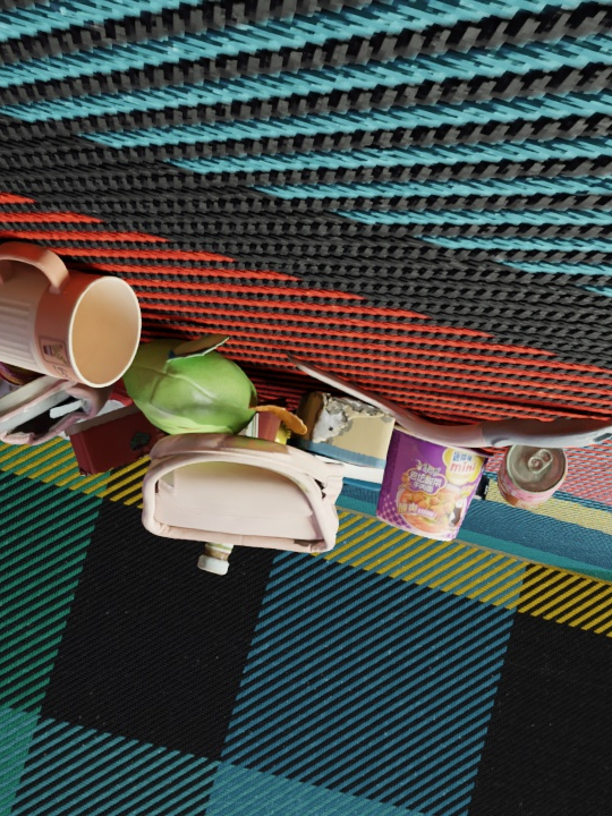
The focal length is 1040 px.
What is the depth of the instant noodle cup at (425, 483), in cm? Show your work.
Endpoints: (386, 460), (479, 487)
Real span: about 9.9 cm
Span in pixels = sqrt((479 - 386)^2 + (487 - 460)^2) = 97 px
Distance = focal length * real span / span in pixels = 1040 * 9.9 / 97 = 106.1 cm
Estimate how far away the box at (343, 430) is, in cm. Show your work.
Endpoints: (296, 412), (391, 434)
Real span: about 9.8 cm
Span in pixels = sqrt((391 - 296)^2 + (434 - 412)^2) = 98 px
Distance = focal length * real span / span in pixels = 1040 * 9.8 / 98 = 104.0 cm
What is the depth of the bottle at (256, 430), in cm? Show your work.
Endpoints: (274, 415), (202, 570)
Real span: about 19.7 cm
Span in pixels = sqrt((274 - 202)^2 + (570 - 415)^2) = 171 px
Distance = focal length * real span / span in pixels = 1040 * 19.7 / 171 = 119.8 cm
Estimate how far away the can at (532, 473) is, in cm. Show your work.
Endpoints: (497, 473), (566, 473)
Real span: about 6.6 cm
Span in pixels = 566 - 497 = 69 px
Distance = focal length * real span / span in pixels = 1040 * 6.6 / 69 = 99.5 cm
